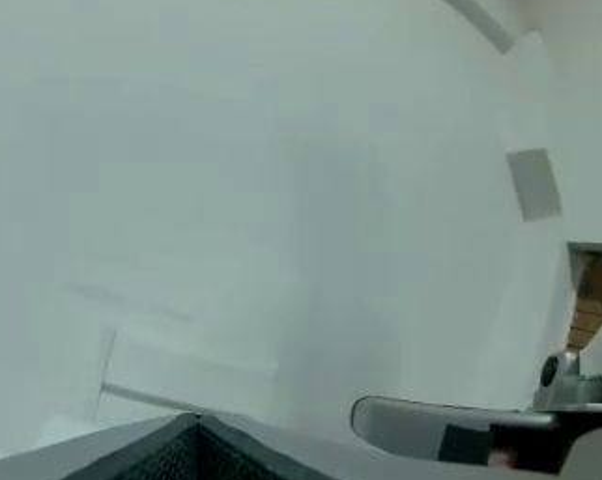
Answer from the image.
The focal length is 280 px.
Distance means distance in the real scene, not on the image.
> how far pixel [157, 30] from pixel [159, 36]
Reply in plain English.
The direct distance between pixel [157, 30] and pixel [159, 36] works out to 16 millimeters.
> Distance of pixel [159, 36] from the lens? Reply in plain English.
From the look of it, pixel [159, 36] is 476 millimeters from the camera.
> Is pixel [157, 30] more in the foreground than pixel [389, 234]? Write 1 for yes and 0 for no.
1
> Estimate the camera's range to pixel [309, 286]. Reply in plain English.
The z-distance from the camera to pixel [309, 286] is 588 millimeters.
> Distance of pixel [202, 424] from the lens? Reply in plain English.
The z-distance from the camera to pixel [202, 424] is 83 millimeters.
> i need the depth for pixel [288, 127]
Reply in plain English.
The z-distance from the camera to pixel [288, 127] is 582 millimeters.
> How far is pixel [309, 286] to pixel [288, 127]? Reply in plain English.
The estimated distance from pixel [288, 127] to pixel [309, 286] is 324 millimeters.
